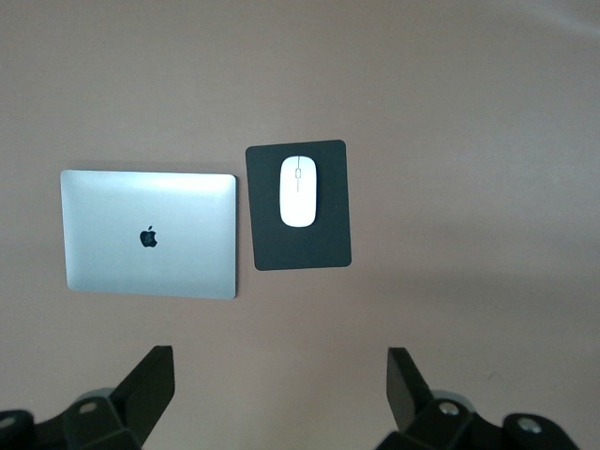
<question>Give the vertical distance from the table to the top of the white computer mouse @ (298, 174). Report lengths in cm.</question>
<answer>2.1</answer>
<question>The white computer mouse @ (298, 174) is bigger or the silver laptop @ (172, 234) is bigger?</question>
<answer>silver laptop</answer>
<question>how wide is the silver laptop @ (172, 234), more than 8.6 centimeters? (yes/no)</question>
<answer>yes</answer>
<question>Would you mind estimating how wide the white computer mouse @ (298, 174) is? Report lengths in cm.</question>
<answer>5.7</answer>
